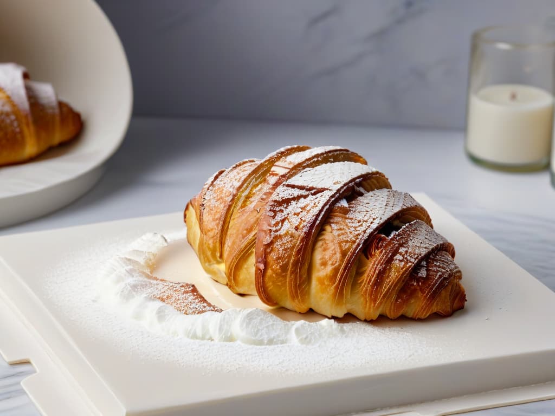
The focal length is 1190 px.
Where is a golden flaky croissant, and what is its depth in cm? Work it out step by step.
Location: (322, 236)
Edge pixels: (191, 199), (460, 277)
Apparent size = sqrt((460 - 191)^2 + (277 - 199)^2) = 280 px
Actual size ≈ 14.0 cm
Distance from the camera = focal length * actual size / apparent size = 1190 * 14.0 / 280 = 59.5 cm
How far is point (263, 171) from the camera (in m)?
0.628
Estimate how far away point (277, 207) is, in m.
0.598
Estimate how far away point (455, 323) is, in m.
0.591
